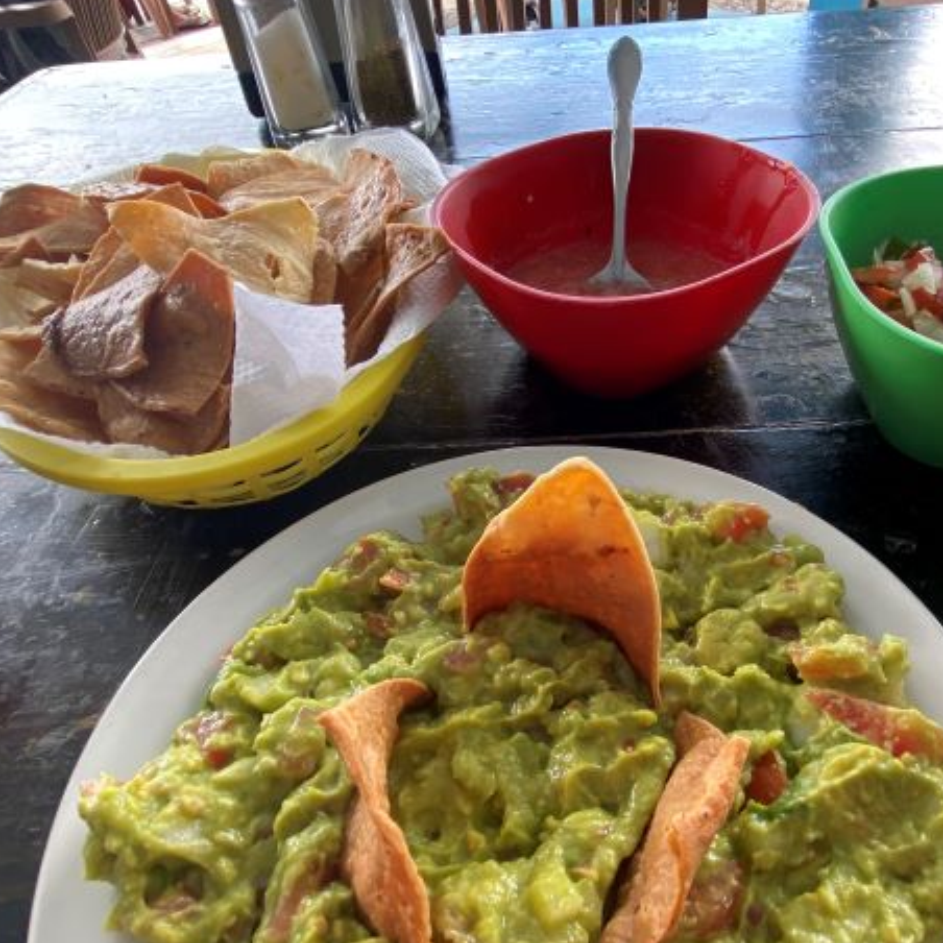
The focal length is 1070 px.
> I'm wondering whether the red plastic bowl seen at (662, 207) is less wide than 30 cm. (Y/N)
Y
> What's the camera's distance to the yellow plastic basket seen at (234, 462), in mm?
~333 mm
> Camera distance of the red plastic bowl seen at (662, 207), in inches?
~17.6 in
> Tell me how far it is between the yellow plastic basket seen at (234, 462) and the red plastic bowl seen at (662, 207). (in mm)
~213 mm
